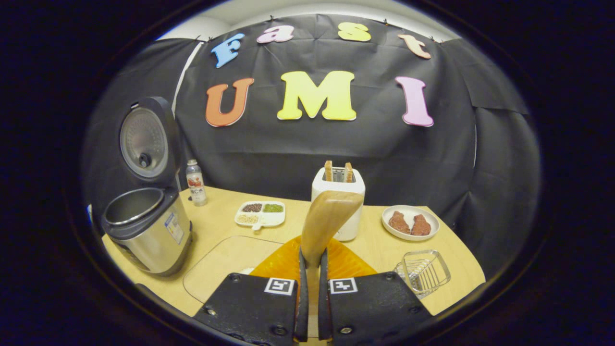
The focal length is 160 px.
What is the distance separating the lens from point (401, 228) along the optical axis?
0.376 meters

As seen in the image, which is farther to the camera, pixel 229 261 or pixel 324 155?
pixel 324 155

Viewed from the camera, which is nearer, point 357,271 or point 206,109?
point 357,271

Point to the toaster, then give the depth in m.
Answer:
(353, 226), 0.349 m

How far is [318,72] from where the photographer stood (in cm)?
57.5

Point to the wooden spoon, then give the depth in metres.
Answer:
[329, 216], 0.085 metres

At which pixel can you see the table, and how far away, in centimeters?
(221, 226), 39.3 centimeters

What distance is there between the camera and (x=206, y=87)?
1.773ft

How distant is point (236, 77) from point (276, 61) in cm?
22.5

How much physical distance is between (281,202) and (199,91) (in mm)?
788

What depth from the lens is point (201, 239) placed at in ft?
1.041

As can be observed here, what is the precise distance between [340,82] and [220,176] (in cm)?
76.3

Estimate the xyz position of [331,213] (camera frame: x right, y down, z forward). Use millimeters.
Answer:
(12, 24, 84)

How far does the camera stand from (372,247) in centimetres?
32.9

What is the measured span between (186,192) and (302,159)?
620 mm

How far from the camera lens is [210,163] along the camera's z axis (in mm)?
647

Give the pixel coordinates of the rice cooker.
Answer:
(144, 230)

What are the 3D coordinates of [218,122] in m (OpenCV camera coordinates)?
(-0.437, -0.292, 0.609)

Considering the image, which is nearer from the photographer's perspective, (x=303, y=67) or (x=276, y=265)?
(x=276, y=265)

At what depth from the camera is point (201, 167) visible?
643 mm

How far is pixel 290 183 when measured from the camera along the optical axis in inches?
27.25
